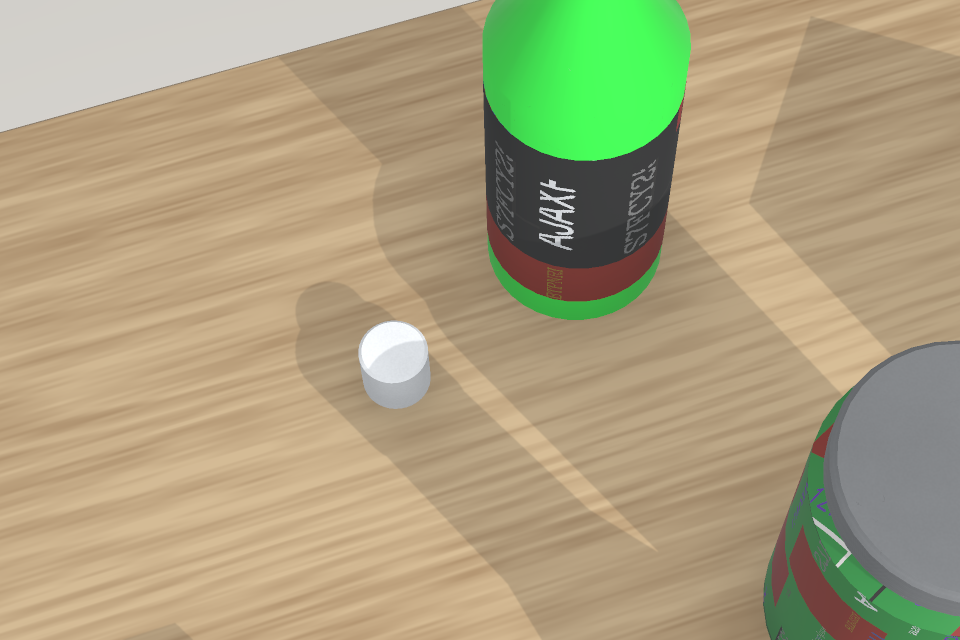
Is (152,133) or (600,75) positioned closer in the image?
(600,75)

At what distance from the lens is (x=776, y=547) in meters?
0.602

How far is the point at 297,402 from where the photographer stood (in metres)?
0.668

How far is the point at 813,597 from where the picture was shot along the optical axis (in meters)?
0.551

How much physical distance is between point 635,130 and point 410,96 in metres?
0.177

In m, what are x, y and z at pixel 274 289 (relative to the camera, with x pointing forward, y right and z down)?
(0.690, -0.078, -0.012)

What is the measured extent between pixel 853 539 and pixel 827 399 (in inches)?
6.46

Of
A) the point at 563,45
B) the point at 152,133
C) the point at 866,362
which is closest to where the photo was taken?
the point at 563,45

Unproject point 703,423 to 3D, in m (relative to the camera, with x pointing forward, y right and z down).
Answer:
(0.662, 0.081, 0.038)

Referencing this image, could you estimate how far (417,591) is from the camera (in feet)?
2.082

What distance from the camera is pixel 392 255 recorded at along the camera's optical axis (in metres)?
0.695

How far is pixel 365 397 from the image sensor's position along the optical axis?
26.32 inches

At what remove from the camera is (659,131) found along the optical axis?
0.583m

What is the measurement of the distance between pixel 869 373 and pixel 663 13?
0.421 feet

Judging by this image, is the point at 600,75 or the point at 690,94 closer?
the point at 600,75

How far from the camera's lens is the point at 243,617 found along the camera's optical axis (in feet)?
2.072

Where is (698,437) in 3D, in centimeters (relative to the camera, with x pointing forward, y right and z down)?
(65.9, 7.9, 4.3)

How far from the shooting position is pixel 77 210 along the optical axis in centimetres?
70.7

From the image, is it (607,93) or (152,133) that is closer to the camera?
(607,93)

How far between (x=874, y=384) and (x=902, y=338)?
0.160 meters

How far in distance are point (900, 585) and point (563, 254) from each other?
0.616ft

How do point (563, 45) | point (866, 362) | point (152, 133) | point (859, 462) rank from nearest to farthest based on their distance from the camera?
point (859, 462), point (563, 45), point (866, 362), point (152, 133)

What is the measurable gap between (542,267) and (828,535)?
0.562 ft
